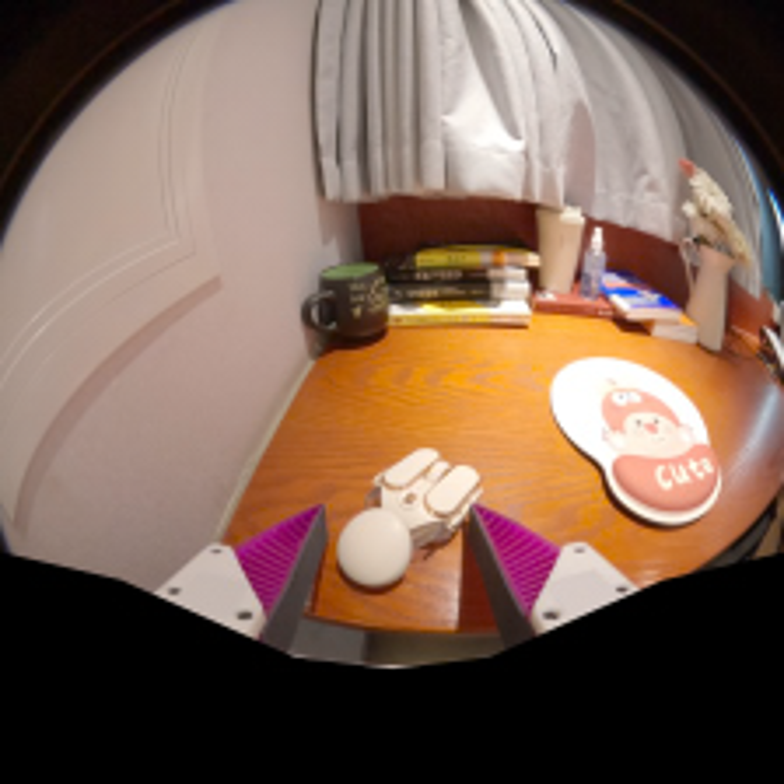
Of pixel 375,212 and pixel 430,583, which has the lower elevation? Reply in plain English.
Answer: Pixel 430,583 is lower.
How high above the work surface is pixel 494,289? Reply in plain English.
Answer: Its height is 1.8 inches.
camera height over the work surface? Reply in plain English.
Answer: The camera is at 7.8 inches.
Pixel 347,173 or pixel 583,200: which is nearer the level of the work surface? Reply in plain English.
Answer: Pixel 583,200 is lower.
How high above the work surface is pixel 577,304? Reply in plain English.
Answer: Its height is 0.9 inches.
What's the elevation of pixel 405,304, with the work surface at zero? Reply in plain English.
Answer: Its height is 1.0 inches.
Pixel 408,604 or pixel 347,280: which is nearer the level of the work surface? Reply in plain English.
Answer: It's pixel 408,604.
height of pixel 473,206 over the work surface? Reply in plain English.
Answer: It's 6.4 inches up.
